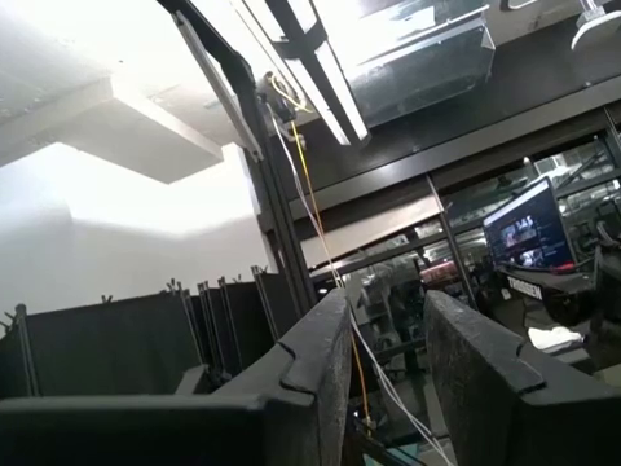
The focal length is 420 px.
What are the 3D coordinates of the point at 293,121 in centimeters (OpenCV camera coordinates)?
(-13.2, -90.6, 341.5)

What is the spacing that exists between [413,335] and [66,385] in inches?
98.19

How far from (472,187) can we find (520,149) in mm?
494

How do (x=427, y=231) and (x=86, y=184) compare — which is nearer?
(x=86, y=184)

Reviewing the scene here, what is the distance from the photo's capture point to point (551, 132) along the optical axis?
3288 mm

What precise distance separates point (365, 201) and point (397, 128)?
2.205ft

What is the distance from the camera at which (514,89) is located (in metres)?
3.297

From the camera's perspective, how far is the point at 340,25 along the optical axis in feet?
7.334

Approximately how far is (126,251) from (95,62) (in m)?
1.281

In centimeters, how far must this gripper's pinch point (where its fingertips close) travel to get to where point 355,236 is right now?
350.7

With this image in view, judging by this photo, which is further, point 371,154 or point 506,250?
point 371,154

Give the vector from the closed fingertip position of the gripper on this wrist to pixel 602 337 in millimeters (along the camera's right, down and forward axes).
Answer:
(326, 107, 356)

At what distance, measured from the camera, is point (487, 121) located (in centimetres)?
333.3

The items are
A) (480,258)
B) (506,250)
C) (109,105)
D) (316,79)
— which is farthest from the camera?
(480,258)

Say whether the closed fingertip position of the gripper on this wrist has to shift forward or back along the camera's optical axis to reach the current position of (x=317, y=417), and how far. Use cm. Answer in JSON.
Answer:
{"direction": "back", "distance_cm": 4.9}

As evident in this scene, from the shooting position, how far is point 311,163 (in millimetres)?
3644

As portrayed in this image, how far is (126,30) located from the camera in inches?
96.22

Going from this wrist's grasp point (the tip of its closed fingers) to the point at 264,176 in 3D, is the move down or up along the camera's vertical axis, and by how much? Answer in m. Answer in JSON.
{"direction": "up", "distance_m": 0.131}

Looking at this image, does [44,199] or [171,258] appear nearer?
[44,199]

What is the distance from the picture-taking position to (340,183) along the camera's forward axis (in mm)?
3576

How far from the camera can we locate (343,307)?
93 mm

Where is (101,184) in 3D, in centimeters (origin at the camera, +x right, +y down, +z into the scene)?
(-153.8, -36.1, 326.4)

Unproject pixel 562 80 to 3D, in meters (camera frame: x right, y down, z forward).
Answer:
(2.058, -1.248, 3.207)

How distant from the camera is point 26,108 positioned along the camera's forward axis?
9.326 feet

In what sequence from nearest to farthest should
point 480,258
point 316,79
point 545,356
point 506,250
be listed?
point 545,356
point 506,250
point 316,79
point 480,258

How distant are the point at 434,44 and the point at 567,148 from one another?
1.710 meters

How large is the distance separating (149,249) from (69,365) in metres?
1.453
